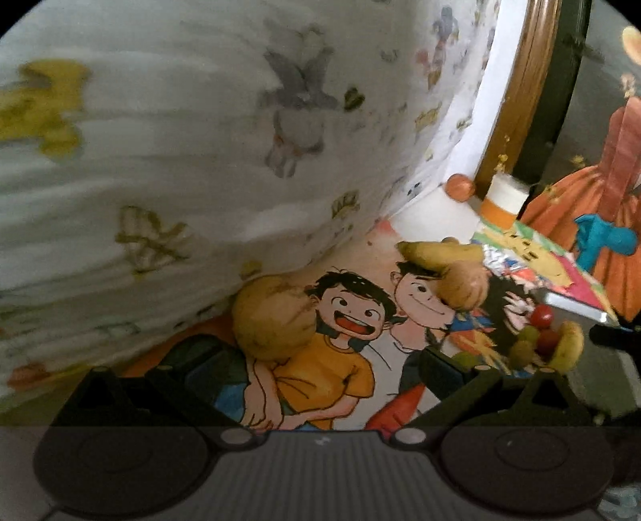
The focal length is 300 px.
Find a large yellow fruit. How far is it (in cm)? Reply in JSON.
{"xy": [272, 314], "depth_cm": 16.0}
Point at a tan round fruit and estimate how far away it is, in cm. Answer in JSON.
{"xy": [464, 284], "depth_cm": 26.5}
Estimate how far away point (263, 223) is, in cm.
14.2
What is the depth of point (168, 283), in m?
0.119
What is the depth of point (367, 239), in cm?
32.6
